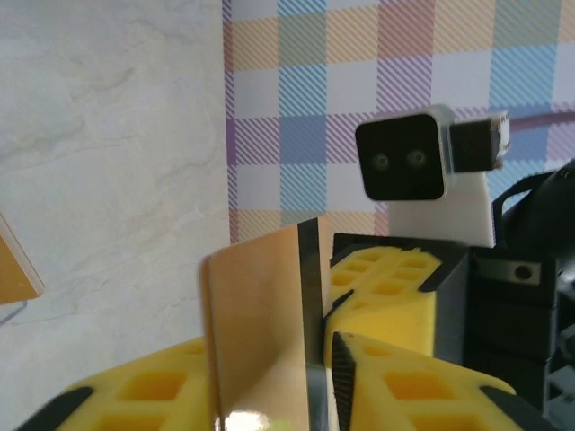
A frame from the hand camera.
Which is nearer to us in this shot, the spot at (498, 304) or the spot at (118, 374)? the spot at (118, 374)
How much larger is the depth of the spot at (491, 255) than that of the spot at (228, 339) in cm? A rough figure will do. around 9 centimetres
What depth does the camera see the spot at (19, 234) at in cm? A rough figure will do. around 26 centimetres
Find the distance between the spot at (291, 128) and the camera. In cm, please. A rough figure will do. around 66 centimetres
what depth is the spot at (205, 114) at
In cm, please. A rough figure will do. around 53 centimetres
